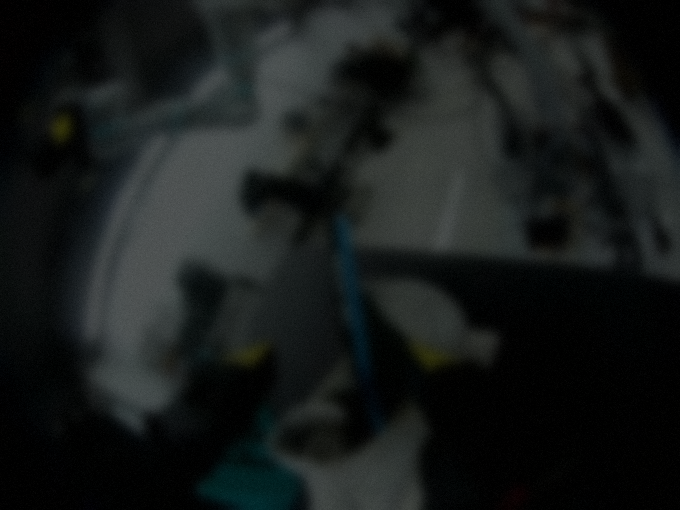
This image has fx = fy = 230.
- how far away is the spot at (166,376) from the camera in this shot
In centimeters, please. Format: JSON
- {"value_cm": 221.1}
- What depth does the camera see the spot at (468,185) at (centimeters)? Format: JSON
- {"value_cm": 115.9}
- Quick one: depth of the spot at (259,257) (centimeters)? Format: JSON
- {"value_cm": 284.9}
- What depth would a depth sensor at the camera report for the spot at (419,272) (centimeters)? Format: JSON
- {"value_cm": 25.8}
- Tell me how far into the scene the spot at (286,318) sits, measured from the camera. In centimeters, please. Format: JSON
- {"value_cm": 51.5}
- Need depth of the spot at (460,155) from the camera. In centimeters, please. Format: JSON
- {"value_cm": 131.4}
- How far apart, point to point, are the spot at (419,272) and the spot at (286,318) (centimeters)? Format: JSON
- {"value_cm": 36.3}
